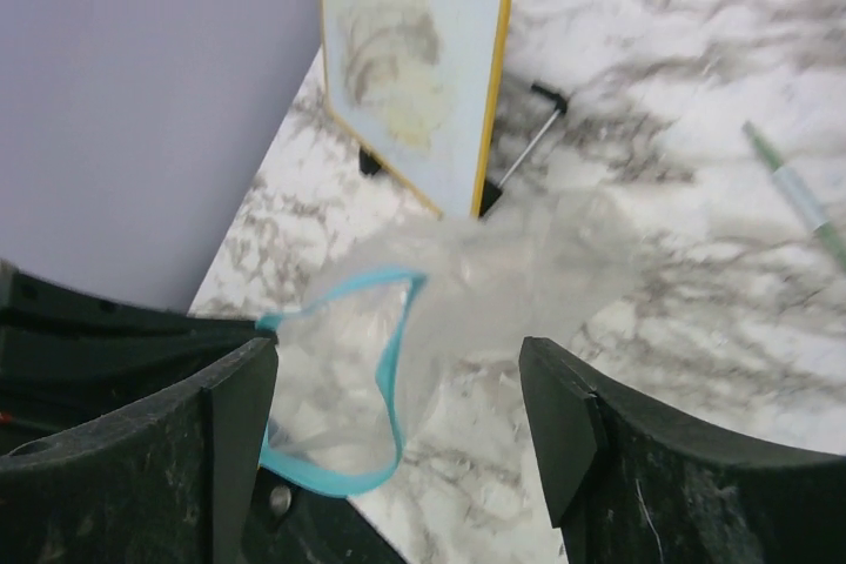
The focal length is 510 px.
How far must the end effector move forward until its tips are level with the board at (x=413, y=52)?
33.8 centimeters forward.

